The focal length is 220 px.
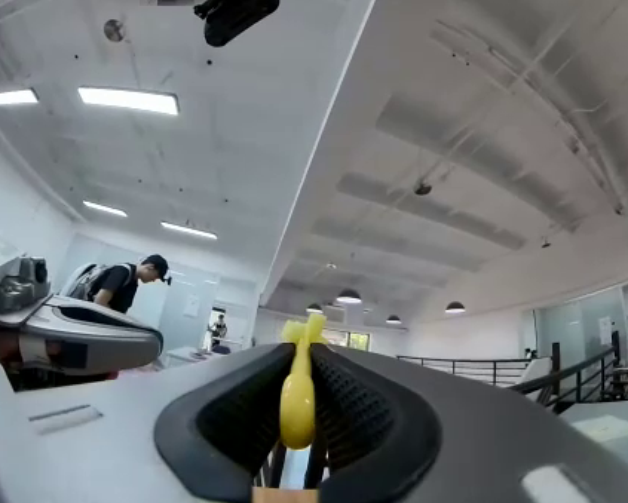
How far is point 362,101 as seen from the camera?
802 mm

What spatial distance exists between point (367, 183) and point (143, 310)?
527.0cm

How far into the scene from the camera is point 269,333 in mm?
6798

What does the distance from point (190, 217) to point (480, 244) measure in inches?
275.92

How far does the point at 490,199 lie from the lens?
3.333 m

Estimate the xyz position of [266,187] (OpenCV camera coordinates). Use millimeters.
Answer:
(-843, -1130, 3826)

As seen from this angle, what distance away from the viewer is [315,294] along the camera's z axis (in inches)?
300.39

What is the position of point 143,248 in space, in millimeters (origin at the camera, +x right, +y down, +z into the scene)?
(-4250, 0, 4773)

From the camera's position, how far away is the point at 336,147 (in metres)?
1.060

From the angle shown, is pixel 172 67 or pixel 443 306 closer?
pixel 172 67

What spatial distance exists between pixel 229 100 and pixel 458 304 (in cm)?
611.7

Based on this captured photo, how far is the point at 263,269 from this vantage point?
5.612 m

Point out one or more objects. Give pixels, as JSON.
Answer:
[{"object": "brush", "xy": [299, 389]}]

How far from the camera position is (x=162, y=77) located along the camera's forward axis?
1.887 m

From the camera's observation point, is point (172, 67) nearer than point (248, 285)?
Yes

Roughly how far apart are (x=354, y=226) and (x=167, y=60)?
13.806 ft

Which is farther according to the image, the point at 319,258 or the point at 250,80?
the point at 319,258

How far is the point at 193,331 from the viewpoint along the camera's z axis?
444.8 cm
